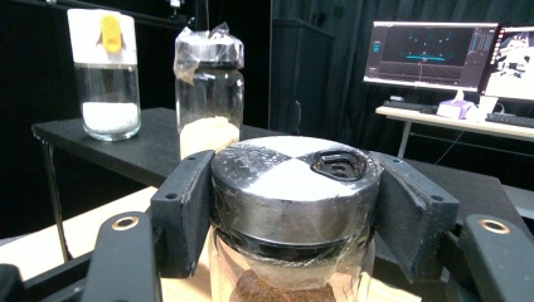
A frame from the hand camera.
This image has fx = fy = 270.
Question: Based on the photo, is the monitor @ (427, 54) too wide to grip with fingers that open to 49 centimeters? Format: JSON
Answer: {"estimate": false}

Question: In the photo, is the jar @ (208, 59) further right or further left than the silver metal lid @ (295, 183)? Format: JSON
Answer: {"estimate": "left"}

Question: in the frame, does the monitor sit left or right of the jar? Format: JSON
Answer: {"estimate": "right"}

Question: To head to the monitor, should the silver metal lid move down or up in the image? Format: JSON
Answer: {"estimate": "up"}

